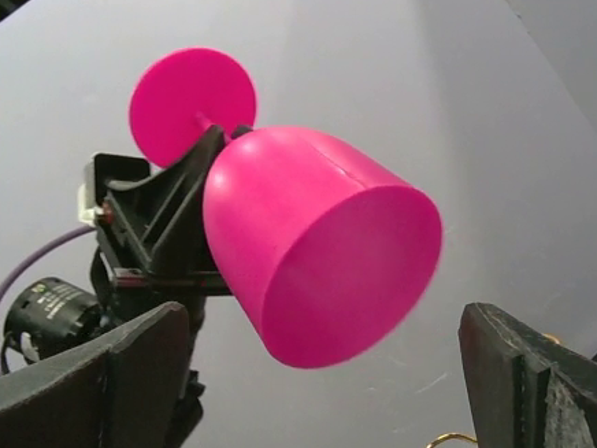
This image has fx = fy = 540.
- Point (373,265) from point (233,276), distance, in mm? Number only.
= 52
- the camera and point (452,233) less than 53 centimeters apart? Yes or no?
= no
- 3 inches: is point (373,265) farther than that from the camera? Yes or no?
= yes
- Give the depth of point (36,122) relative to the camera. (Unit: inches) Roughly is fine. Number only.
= 31
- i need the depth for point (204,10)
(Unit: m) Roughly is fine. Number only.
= 0.79
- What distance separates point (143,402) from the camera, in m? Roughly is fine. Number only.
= 0.11
